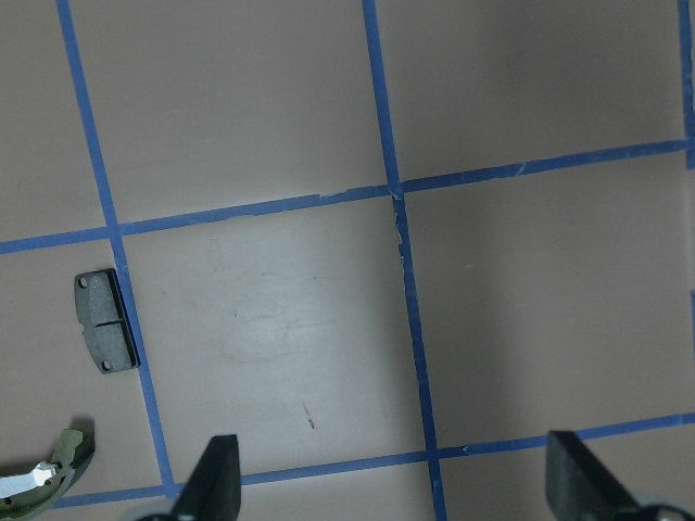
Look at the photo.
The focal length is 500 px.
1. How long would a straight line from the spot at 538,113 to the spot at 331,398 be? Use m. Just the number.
0.297
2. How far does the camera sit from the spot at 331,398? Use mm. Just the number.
447
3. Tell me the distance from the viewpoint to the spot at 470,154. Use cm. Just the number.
41.3
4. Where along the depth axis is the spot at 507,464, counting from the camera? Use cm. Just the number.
45.4
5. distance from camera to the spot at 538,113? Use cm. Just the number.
40.7
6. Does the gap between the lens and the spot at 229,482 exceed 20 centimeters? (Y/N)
N
